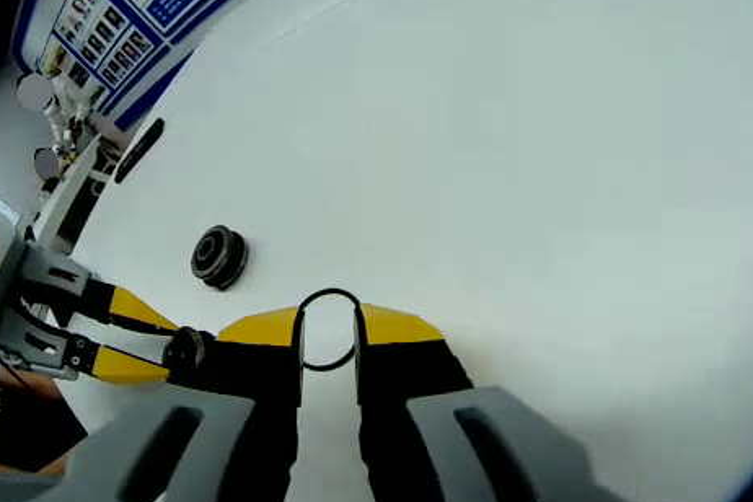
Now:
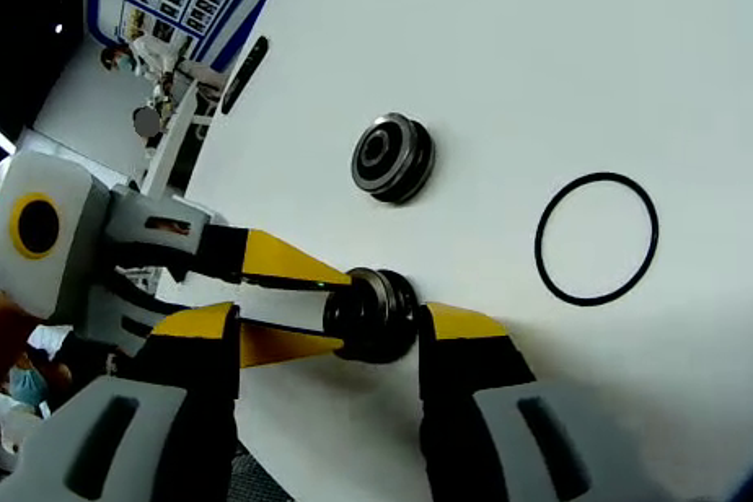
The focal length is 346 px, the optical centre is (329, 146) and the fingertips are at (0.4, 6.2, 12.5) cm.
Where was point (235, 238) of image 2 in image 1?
[107, 290]
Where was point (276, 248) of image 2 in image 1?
[133, 302]
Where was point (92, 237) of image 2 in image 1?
[11, 271]
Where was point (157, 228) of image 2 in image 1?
[55, 275]
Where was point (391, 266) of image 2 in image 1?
[208, 329]
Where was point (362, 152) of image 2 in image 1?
[198, 249]
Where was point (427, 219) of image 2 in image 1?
[234, 303]
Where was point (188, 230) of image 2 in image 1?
[76, 280]
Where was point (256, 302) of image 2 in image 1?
[116, 337]
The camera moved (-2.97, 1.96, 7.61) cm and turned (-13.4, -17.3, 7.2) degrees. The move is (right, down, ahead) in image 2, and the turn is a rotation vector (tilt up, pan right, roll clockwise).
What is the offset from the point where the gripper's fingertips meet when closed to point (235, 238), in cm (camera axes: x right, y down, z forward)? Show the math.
In image 1: (107, 290)
Lens distortion: too large to triangulate
Depth ≈ 14.2 cm
Right of the camera ≈ -4.0 cm
Down from the camera ≈ 4.0 cm
Offset = (right, down, depth) − fingertips = (-4.0, 4.0, 14.2) − (0.4, 6.2, 12.5) = (-4.4, -2.2, 1.7) cm
Between the fingers? no
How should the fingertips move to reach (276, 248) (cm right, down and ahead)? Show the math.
In image 1: (133, 302)
Lens distortion: too large to triangulate
Depth ≈ 13.9 cm
Right of the camera ≈ -2.2 cm
Down from the camera ≈ 4.3 cm
Offset = (right, down, depth) − fingertips = (-2.2, 4.3, 13.9) − (0.4, 6.2, 12.5) = (-2.6, -1.9, 1.4) cm
Between the fingers? no
